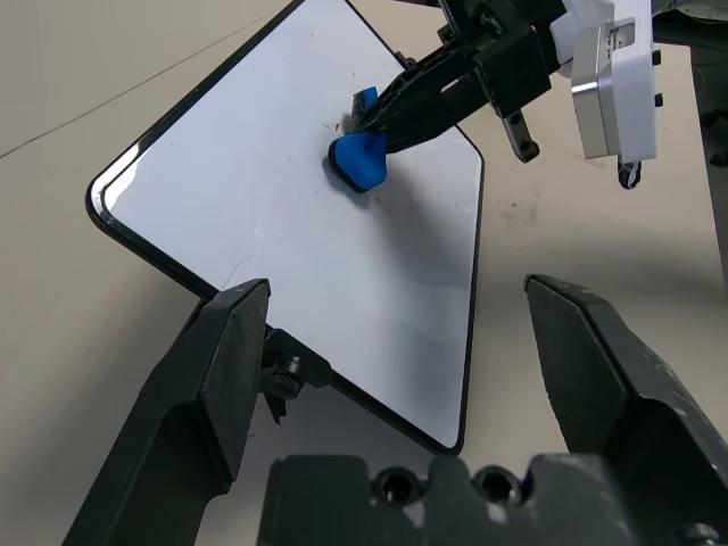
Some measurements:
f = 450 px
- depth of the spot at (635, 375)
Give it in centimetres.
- I'd say 7.8 centimetres.
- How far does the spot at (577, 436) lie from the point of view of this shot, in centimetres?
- Its depth is about 9.2 centimetres.
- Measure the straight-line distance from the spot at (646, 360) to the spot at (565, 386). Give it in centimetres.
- About 2.1 centimetres, straight-line.
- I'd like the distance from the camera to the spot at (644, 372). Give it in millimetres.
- Estimated at 79 millimetres.
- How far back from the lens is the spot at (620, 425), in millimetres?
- It's roughly 78 millimetres from the lens.
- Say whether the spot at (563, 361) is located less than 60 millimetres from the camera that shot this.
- no
